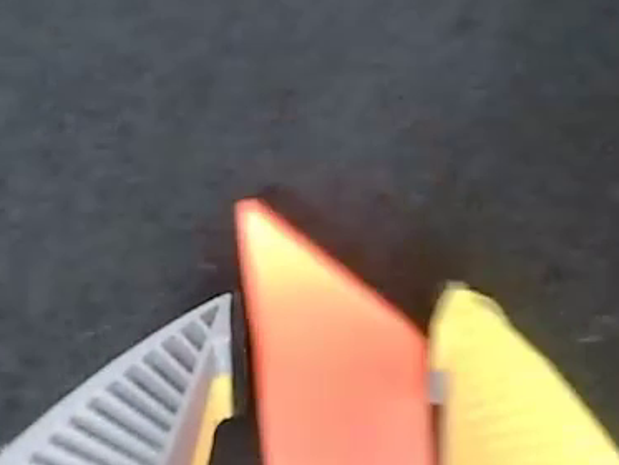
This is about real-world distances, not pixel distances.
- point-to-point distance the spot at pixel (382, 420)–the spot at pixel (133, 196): 0.052 m
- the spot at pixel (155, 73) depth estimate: 0.105 m
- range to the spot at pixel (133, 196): 0.109 m
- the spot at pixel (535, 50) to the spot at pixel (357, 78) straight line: 0.026 m
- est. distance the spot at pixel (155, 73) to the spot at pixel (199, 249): 0.027 m
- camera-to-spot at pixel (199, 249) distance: 0.113 m
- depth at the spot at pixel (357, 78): 0.108 m
